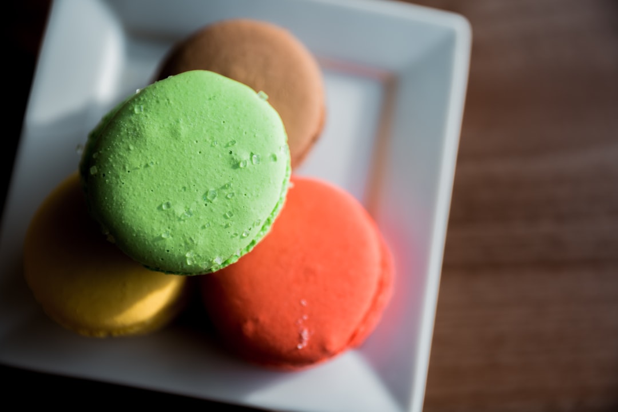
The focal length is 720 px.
Operator: What is the distance between the camera and the red macaron @ (304, 281), in centimeters? Number only.
Robot: 17.8
Operator: What is the distance between the camera and the green macaron @ (187, 172), in centimeters? Number only.
Robot: 14.8
Operator: What is the distance between the camera and the brown macaron @ (260, 72), in centimeters? Number only.
Robot: 18.7
Operator: What is the distance between the camera and the yellow macaron @ (92, 273), in centimeters? Number only.
Robot: 17.1
